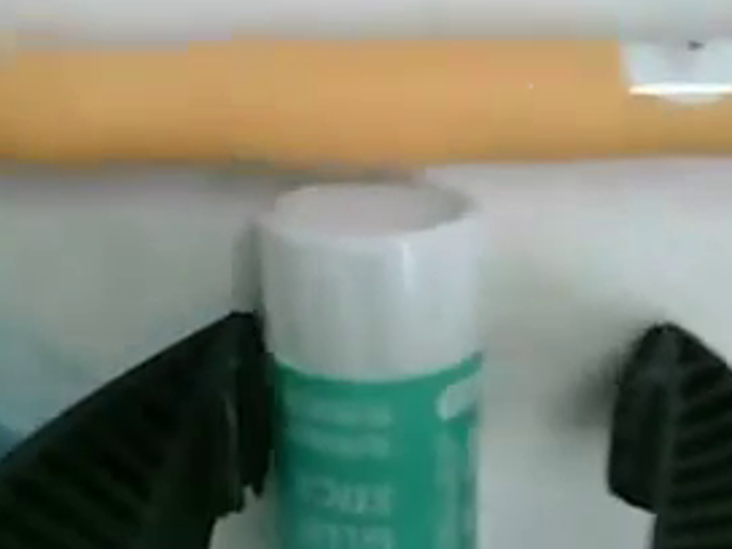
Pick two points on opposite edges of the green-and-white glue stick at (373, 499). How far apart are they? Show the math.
Physical size ≈ 2.2 cm
Edge pixels: (275, 502), (477, 497)
Size in the image = √((477 - 275)² + (502 - 497)²) = 202 px
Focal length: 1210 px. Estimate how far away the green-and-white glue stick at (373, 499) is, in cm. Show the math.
Depth = focal length × physical size / size in the image = 1210 × 2.2 / 202 = 13.2 cm
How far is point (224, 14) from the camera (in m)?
0.127
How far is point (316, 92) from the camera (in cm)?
11.9
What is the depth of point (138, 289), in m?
0.137
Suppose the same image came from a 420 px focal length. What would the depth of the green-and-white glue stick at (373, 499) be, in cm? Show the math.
Depth = focal length × physical size / size in the image = 420 × 2.2 / 202 = 4.6 cm
